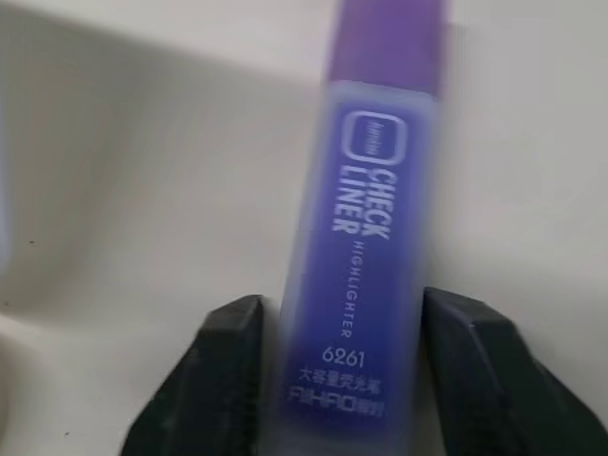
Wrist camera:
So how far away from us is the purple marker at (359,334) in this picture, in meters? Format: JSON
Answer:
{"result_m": 0.085}
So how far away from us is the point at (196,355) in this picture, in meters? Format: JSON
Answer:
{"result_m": 0.072}
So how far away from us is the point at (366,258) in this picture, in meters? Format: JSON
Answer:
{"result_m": 0.090}
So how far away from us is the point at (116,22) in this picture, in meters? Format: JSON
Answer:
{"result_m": 0.130}
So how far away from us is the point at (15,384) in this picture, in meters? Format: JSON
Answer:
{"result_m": 0.096}
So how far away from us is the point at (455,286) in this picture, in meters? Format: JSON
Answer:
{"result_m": 0.108}
